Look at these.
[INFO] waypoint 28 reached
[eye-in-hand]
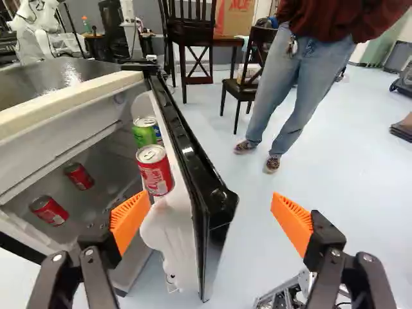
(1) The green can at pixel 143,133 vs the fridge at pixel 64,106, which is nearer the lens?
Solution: the fridge
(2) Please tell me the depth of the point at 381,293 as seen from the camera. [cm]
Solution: 7.6 centimetres
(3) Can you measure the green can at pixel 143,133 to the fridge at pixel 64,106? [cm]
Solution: 18.2 centimetres
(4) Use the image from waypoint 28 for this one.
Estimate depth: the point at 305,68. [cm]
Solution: 86.6 centimetres
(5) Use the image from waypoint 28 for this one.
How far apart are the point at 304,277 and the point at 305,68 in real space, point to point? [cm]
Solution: 100.6 centimetres
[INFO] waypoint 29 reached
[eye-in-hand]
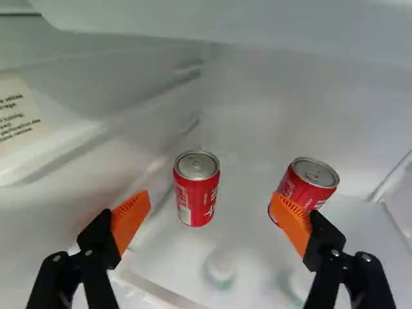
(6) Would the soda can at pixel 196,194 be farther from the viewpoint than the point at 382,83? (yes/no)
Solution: no
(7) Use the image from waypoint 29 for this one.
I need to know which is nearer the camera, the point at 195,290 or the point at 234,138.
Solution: the point at 195,290
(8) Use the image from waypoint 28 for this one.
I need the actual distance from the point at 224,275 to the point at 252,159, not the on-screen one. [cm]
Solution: 92.5 centimetres
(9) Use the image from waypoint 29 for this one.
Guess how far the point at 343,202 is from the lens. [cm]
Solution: 30.9 centimetres
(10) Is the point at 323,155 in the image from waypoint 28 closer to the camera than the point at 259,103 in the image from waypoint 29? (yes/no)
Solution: no
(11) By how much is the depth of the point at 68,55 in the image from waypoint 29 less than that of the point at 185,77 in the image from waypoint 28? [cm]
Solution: 190.7 centimetres
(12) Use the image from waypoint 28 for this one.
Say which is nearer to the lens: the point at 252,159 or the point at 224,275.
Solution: the point at 224,275
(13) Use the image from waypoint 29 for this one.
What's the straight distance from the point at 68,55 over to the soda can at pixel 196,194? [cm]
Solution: 15.3 centimetres
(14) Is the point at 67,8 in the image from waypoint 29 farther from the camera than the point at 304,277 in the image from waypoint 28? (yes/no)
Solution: no
